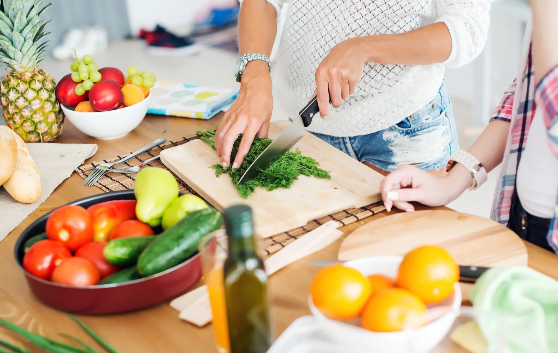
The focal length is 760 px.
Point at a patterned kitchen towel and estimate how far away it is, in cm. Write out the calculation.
Location: (189, 99)
Edge pixels: (151, 99), (235, 98)
Span in the image = sqrt((235 - 151)^2 + (99 - 98)^2) = 84 px
True span: about 17.9 cm
Depth = focal length * true span / span in the image = 760 * 17.9 / 84 = 162.0 cm
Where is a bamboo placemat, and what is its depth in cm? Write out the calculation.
Location: (182, 187)
Edge pixels: (77, 167), (383, 209)
Span in the image = sqrt((383 - 77)^2 + (209 - 167)^2) = 309 px
True span: about 48.9 cm
Depth = focal length * true span / span in the image = 760 * 48.9 / 309 = 120.3 cm
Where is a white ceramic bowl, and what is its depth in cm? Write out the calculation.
Location: (108, 120)
Edge pixels: (73, 123), (144, 116)
Span in the image = sqrt((144 - 73)^2 + (123 - 116)^2) = 71 px
True span: about 13.7 cm
Depth = focal length * true span / span in the image = 760 * 13.7 / 71 = 146.6 cm
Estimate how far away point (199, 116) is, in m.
1.56
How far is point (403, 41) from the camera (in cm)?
131.2
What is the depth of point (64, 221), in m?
1.03
